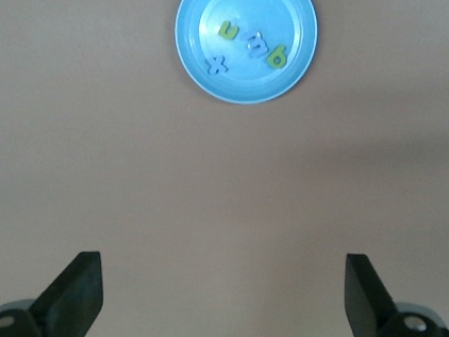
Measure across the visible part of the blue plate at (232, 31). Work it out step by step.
Real span ≈ 20.0 cm
Edges: (175, 31), (317, 31)
Span in pixels = 317 - 175 = 142 px
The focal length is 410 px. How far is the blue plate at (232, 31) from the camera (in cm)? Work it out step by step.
Depth = focal length * real span / span in pixels = 410 * 20.0 / 142 = 57.7 cm
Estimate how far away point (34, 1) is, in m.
0.600
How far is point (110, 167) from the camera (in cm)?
64.0
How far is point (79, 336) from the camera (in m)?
0.130
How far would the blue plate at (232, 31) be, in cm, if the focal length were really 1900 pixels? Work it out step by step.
Depth = focal length * real span / span in pixels = 1900 * 20.0 / 142 = 267.6 cm
